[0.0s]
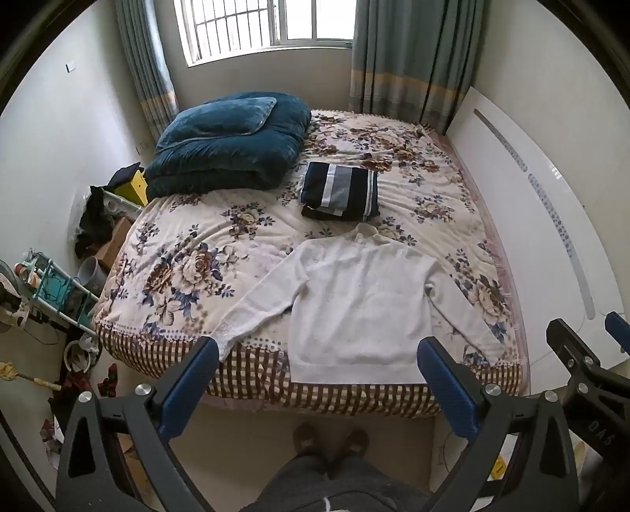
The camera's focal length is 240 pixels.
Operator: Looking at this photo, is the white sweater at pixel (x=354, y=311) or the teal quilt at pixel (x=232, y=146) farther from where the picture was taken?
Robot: The teal quilt.
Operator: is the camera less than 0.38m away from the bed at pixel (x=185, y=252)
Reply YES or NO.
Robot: NO.
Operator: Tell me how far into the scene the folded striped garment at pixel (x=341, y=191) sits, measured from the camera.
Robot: Roughly 0.876m.
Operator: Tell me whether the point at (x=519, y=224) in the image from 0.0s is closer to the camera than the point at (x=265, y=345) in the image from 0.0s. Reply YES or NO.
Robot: NO.
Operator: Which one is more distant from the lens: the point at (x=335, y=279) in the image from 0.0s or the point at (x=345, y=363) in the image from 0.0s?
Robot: The point at (x=335, y=279) in the image from 0.0s.
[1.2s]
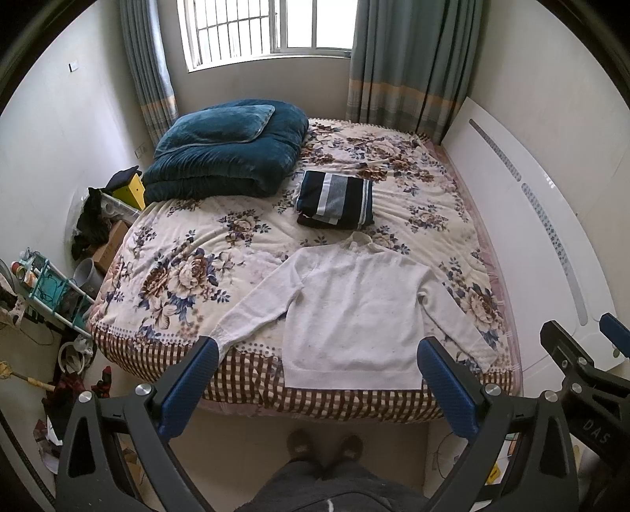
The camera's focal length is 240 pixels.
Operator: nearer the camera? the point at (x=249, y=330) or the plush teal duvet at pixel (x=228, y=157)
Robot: The point at (x=249, y=330).
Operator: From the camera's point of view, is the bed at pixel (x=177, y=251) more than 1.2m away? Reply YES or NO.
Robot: NO.
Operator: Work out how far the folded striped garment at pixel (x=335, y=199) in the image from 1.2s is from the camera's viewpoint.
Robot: Roughly 0.901m.
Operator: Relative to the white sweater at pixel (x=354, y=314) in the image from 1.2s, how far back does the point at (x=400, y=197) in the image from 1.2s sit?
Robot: Roughly 0.309m.
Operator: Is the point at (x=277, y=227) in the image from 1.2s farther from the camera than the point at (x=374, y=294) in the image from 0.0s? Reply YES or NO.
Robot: YES.
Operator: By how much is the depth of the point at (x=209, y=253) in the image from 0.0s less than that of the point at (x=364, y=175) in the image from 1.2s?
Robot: 0.280m.
